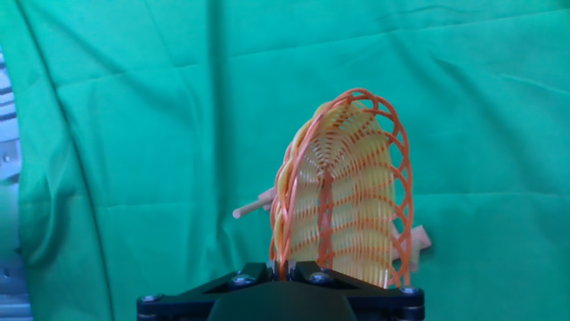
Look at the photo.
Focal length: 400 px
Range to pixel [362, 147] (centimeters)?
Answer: About 23.4 centimeters
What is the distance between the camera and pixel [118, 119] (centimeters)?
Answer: About 56.0 centimeters
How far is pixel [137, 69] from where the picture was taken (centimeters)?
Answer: About 54.2 centimeters
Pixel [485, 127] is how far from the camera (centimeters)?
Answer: About 42.2 centimeters
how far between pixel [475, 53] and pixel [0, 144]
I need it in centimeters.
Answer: About 64.6 centimeters
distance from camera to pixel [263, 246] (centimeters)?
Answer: About 51.8 centimeters
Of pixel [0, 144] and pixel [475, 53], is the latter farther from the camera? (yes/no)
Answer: No
